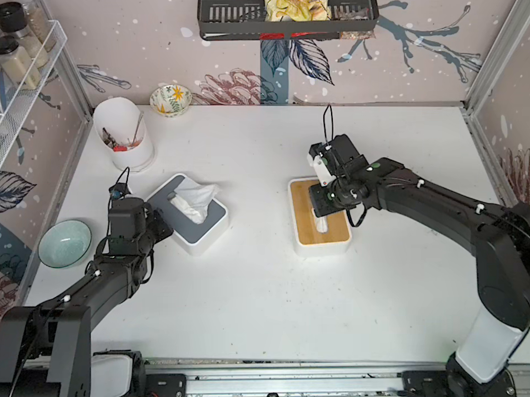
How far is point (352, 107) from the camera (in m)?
1.241
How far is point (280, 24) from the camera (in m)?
0.891
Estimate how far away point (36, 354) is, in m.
0.468
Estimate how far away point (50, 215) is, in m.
1.052
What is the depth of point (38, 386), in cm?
42.1
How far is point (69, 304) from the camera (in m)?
0.487
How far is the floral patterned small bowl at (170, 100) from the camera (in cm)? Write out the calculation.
Edge pixels: (149, 100), (190, 100)
Physical size ≈ 12.1 cm
Size in the image = 190 - 149 = 41 px
Focal length ≈ 400 px
Depth = focal length · physical size / size in the image = 400 · 12.1 / 41 = 118.0 cm
